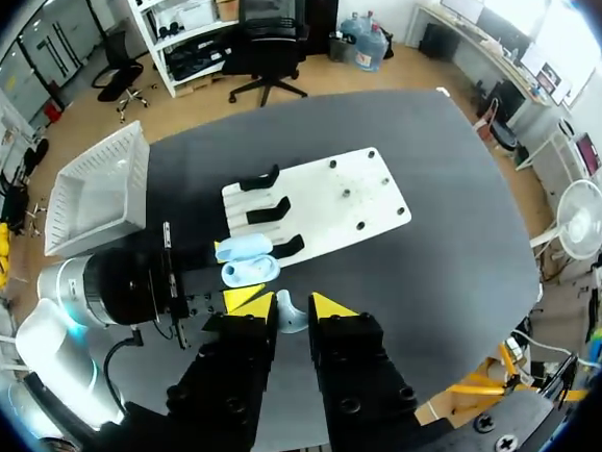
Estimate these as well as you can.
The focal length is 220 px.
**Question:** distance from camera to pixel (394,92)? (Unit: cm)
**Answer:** Around 46.8 centimeters.

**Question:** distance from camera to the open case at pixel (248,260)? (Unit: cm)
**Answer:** Around 18.3 centimeters.

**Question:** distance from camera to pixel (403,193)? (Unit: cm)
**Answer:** Around 37.1 centimeters.

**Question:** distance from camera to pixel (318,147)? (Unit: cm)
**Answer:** Around 40.0 centimeters.

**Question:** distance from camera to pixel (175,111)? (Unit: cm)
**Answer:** Around 144.4 centimeters.

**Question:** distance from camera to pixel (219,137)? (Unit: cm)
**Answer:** Around 41.4 centimeters.

